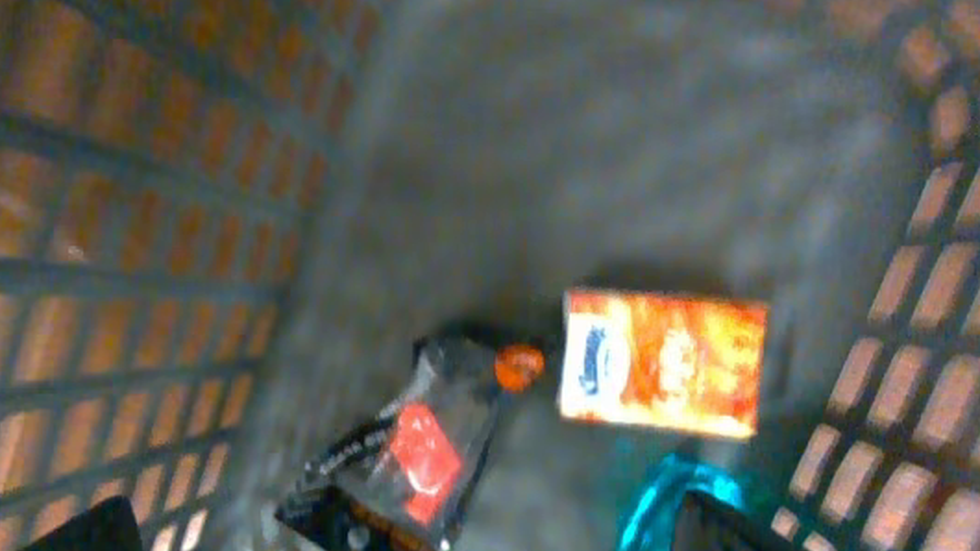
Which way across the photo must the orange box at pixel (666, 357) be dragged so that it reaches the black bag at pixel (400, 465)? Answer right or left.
Left
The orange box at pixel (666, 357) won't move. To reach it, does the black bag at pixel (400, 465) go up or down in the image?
Up
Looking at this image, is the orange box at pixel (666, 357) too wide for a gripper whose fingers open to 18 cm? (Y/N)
N
